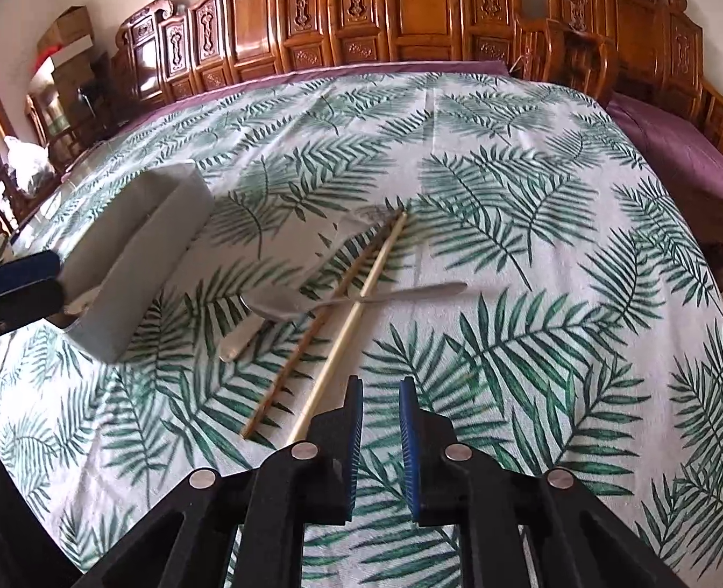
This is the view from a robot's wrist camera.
From the viewpoint of this photo, the spot at x=423, y=509 is 0.063 m away.
A string stretched from the spot at x=423, y=509 to the spot at x=120, y=177 would measure 0.688 m.
The estimated distance from the spot at x=151, y=289 to the spot at x=319, y=238 is 0.156 m.
distance from the spot at x=219, y=306 to the spot at x=487, y=86 is roughly 0.529 m
With the spot at x=219, y=306 set to zero depth, the spot at x=487, y=86 sits at 0.218 m.
With the spot at x=319, y=238 set to zero depth, the spot at x=120, y=177 sits at 0.216 m.
Depth-wise, of the spot at x=151, y=289 and the spot at x=189, y=132, the nearer is the spot at x=151, y=289.
